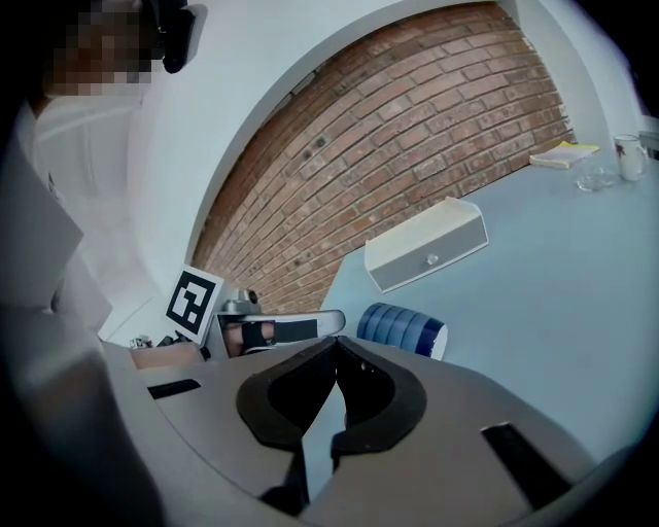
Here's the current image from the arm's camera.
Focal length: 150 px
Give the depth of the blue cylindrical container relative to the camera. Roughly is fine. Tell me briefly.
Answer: The estimated depth of the blue cylindrical container from the camera is 147 mm.
